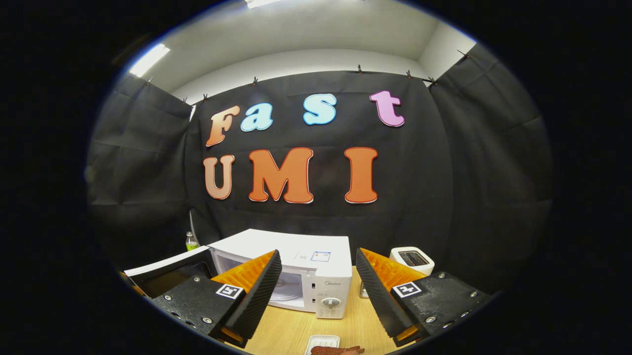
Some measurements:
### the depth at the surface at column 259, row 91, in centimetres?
around 85.5 cm

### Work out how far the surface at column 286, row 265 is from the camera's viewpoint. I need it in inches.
around 12.4 in

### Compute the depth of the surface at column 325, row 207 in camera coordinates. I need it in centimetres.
around 75.3 cm

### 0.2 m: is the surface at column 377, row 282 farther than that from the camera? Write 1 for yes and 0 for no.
0

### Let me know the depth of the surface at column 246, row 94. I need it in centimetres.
around 86.5 cm

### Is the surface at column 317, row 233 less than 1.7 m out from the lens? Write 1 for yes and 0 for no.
1

